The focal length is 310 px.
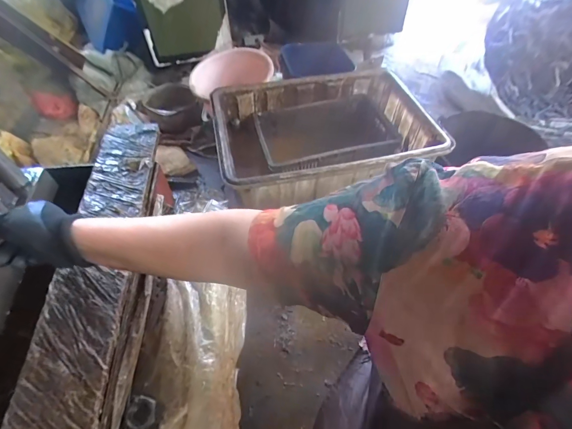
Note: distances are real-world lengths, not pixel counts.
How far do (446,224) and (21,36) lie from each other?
1972 mm

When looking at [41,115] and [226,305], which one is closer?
[226,305]

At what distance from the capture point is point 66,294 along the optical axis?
443mm

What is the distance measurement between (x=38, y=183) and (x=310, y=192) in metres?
0.648

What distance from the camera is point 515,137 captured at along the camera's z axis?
1704mm

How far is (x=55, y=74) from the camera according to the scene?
6.014 ft

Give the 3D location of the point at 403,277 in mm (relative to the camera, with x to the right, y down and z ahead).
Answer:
(81, 43, 217)

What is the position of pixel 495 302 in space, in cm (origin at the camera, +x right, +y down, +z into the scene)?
(12.8, 5.4, 19.2)

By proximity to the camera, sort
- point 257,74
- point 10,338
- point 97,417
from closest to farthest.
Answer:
1. point 97,417
2. point 10,338
3. point 257,74

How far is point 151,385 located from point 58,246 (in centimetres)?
21.9

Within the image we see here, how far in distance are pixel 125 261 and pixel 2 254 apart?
159mm

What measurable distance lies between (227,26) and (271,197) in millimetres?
1021

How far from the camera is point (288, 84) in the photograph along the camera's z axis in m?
1.112

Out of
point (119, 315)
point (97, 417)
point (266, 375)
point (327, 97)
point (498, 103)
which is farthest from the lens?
point (498, 103)

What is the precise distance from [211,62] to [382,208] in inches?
48.57

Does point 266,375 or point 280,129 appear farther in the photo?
point 280,129

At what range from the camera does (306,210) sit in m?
0.299

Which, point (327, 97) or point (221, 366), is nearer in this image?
point (221, 366)

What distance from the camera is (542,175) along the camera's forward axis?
0.187 meters

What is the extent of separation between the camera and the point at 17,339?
0.502m

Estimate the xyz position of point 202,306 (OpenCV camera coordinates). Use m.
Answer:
(-0.128, 0.141, 0.480)

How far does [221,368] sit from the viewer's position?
441 millimetres

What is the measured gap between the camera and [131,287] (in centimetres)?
46.8
